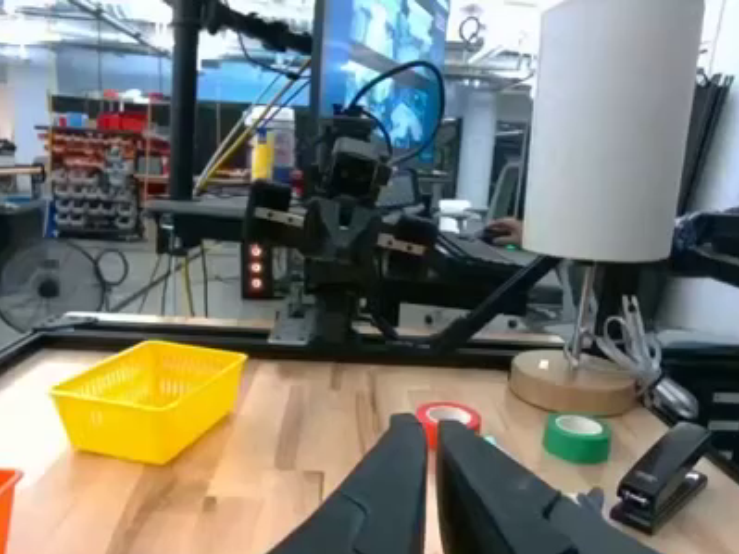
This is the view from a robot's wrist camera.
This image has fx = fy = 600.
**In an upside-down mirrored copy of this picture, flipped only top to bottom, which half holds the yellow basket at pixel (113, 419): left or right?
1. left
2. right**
1.

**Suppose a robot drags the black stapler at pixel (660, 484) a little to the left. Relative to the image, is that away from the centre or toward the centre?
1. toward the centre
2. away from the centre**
1.

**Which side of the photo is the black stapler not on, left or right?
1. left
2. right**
1.

